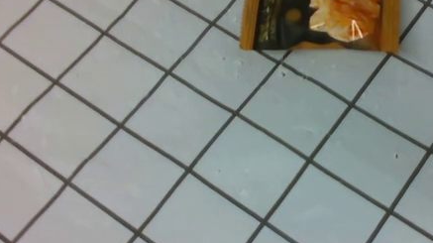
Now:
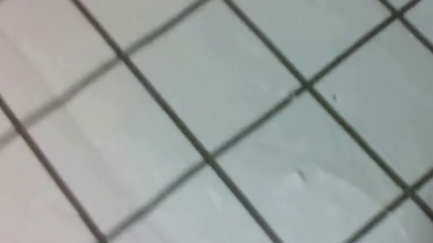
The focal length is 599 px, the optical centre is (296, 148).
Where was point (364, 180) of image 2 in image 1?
out of view
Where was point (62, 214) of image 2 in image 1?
[77, 26]
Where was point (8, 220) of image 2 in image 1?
[49, 35]
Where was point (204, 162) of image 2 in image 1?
out of view
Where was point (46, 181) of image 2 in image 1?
[64, 14]
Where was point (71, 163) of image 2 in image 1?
[76, 4]
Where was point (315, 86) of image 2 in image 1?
out of view
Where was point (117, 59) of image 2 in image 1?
out of view
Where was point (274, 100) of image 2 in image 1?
out of view
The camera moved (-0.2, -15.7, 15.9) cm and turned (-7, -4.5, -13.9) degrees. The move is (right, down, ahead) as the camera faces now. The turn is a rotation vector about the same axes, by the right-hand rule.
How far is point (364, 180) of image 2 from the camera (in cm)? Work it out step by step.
Match in image 1: out of view, so can't triangulate
Estimated depth ≈ 18.5 cm
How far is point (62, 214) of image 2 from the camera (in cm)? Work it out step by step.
Match in image 1: (77, 26)
Lens distortion: small
Without the rotation = (77, 26) rotated by (7, 4.5, 13.9) degrees = (166, -93)
Shift in y = -93 - 214 = -307 px
Pixels from centre = -93 - 148 = -241 px
Depth = (focal length * move down - pixels from centre * move ahead) / shift = (599 * (-15.7) - (-241) * 15.9) / (-307) = (-9404.3 - (-3831.9)) / (-307) = -5572.4 / (-307) = 18.2 cm
